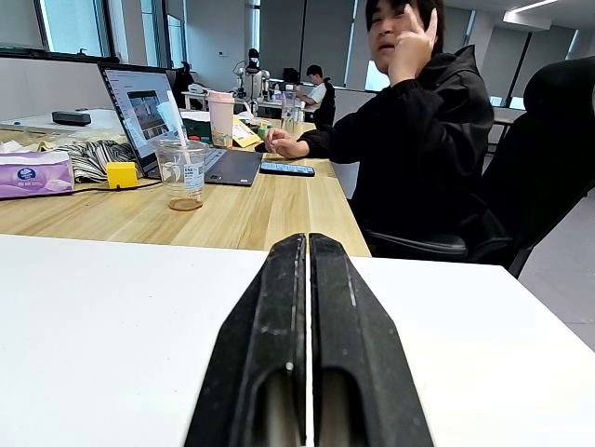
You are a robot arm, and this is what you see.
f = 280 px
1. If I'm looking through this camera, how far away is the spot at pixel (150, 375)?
The spot at pixel (150, 375) has a depth from the camera of 0.231 metres.
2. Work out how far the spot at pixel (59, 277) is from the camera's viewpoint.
The spot at pixel (59, 277) lies at roughly 0.325 metres from the camera.
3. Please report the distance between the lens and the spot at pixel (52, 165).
The spot at pixel (52, 165) is at a depth of 0.523 metres.
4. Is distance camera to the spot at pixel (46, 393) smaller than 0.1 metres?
No.
